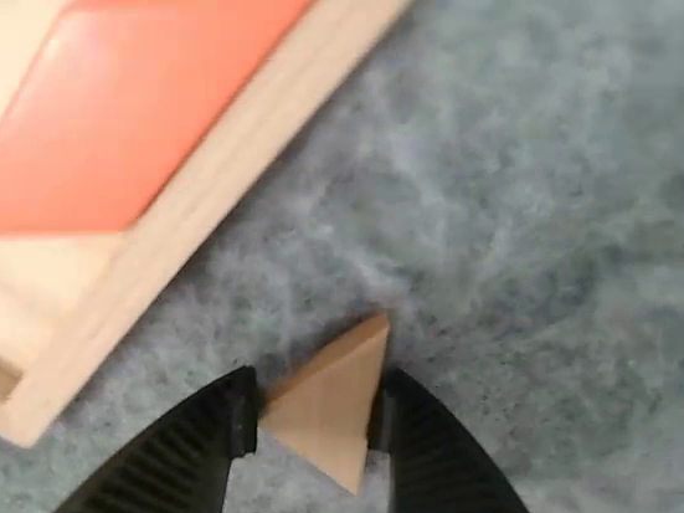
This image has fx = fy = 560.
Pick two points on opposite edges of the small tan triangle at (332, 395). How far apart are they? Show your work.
True span ≈ 2.1 cm
Opposite edges: (274, 385), (371, 403)
Span in the image = sqrt((371 - 274)^2 + (403 - 385)^2) = 99 px
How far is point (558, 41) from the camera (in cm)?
8.3
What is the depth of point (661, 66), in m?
0.084
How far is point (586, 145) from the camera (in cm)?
9.1
